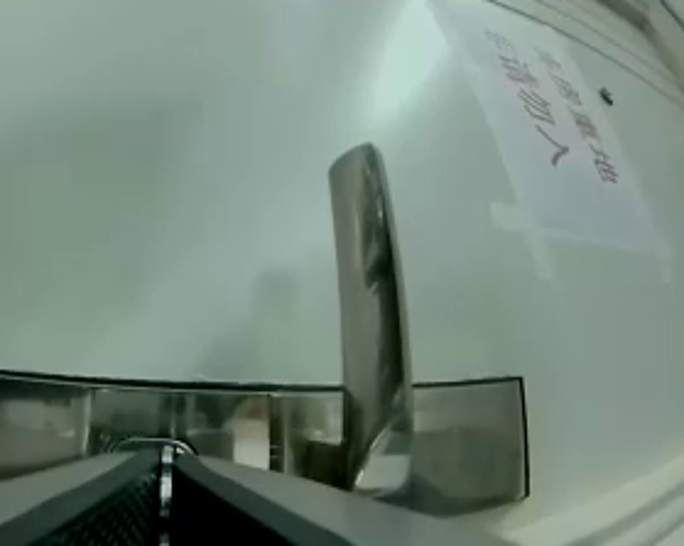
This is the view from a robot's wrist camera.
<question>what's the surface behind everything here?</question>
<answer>It's a smooth, pale, slightly shiny surface that looks like a door.</answer>
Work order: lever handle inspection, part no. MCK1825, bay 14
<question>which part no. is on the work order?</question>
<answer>MCK1825</answer>
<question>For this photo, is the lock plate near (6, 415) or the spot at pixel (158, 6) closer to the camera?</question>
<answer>The lock plate near (6, 415).</answer>
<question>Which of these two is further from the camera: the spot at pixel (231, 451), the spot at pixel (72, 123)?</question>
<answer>The spot at pixel (72, 123).</answer>
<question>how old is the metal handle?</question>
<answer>Can't tell the handle's age from a photo.</answer>
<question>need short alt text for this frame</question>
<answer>Gripper near a metal lever handle</answer>
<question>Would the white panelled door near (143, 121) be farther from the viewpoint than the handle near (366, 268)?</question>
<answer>Yes.</answer>
